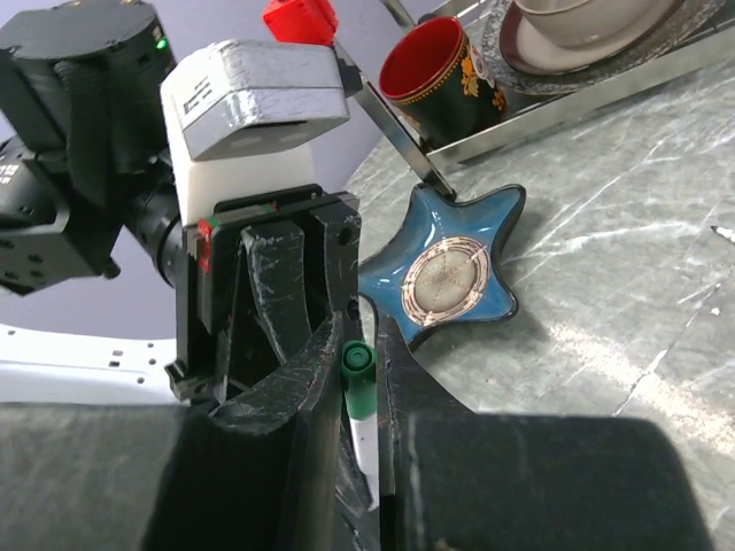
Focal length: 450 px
Prompt: Measure point column 687, row 48 to point column 459, row 292, straight line. [cm] Roughly is fine. Spell it out.
Response: Twenty-nine centimetres

Prompt: Which is nearer to the camera, would you say: point column 386, row 114 or point column 262, row 297?
Response: Point column 262, row 297

Prompt: Is the gap between the camera and point column 459, row 292 smaller than 20 centimetres?
Response: No

Prompt: Need the closer of point column 566, row 522 and point column 588, row 99 to the camera.
Response: Point column 566, row 522

Prompt: From this vantage point, how far off is point column 687, row 48 in cm? Roughly is fine. Spell it out.
Response: Thirty-nine centimetres

Prompt: Length of the straight line joining point column 588, row 99 and point column 262, row 297 in cm? Roughly is fine. Spell it out.
Response: Forty-two centimetres

Prompt: Less than 160 centimetres between the lens and point column 123, row 317?
Response: Yes

